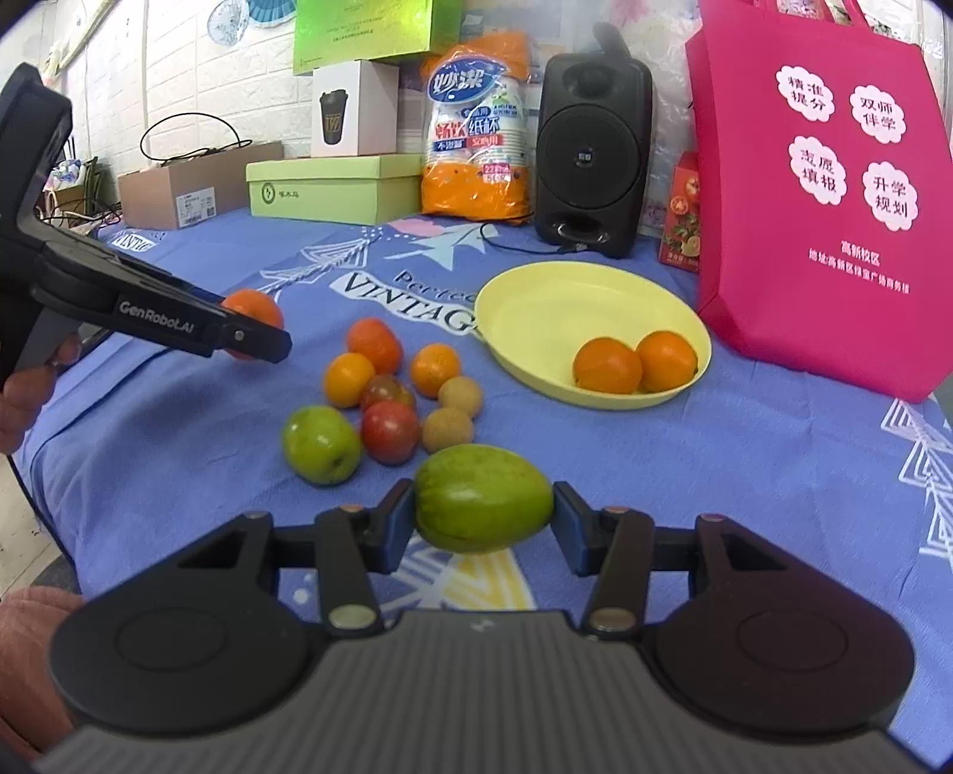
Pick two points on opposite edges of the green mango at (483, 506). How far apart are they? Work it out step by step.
Physical span ≈ 3.2 cm
Opposite edges: (483, 445), (483, 552)
Span in the image = 552 − 445 = 107 px
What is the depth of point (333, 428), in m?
0.197
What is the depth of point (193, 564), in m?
0.065
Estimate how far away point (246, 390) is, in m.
0.267
